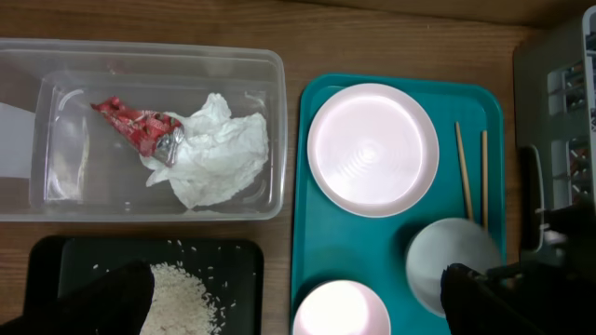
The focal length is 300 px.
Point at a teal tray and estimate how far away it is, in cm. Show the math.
Position in the image: (348, 246)
Edges: (295, 200), (504, 209)
Apparent span = sqrt((504 - 295)^2 + (209 - 200)^2) = 209 px
Actual span ≈ 30.5 cm
Depth = focal length * actual span / apparent span = 300 * 30.5 / 209 = 43.8 cm
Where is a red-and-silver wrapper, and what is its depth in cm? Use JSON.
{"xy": [152, 130], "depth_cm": 35.5}
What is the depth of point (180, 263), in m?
0.397
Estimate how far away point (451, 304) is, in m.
0.091
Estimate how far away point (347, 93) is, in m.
0.424
